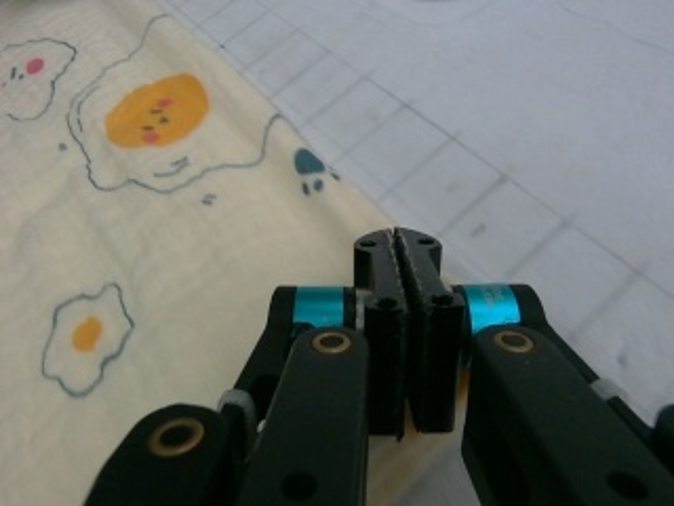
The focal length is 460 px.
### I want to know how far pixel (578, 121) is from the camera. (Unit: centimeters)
approximately 12.1 centimeters

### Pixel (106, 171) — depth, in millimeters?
approximately 158 millimeters

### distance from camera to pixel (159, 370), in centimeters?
approximately 12.0 centimeters

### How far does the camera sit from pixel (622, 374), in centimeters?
approximately 9.2 centimeters

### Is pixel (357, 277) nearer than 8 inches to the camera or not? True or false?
true

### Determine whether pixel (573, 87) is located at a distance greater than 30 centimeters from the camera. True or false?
false

